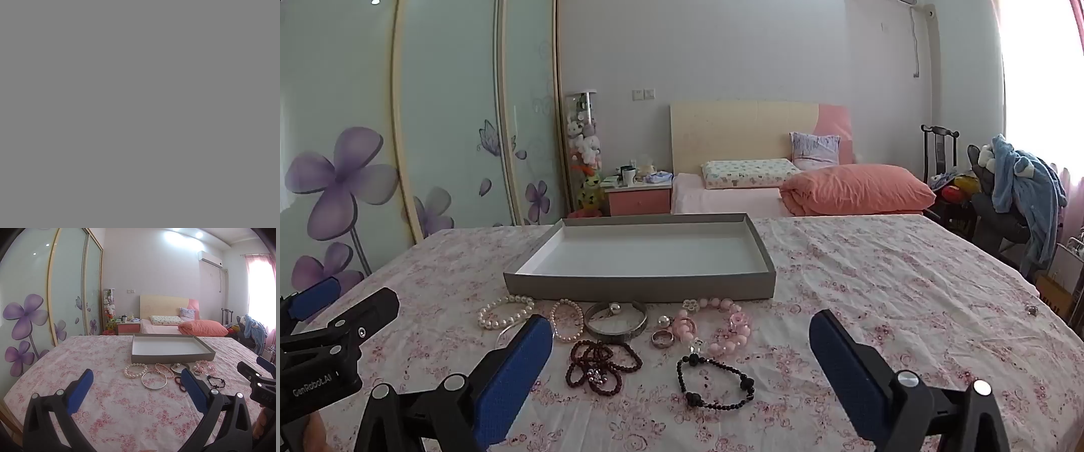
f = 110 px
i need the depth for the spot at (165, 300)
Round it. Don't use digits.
two hundred twenty-one centimetres
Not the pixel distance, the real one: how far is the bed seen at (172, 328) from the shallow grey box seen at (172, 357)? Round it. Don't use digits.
one hundred fifty-nine centimetres
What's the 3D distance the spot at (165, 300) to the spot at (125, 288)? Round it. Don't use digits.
ninety-three centimetres
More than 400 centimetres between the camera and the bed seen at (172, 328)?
no
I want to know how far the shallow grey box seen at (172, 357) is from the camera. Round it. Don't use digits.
thirty-three centimetres
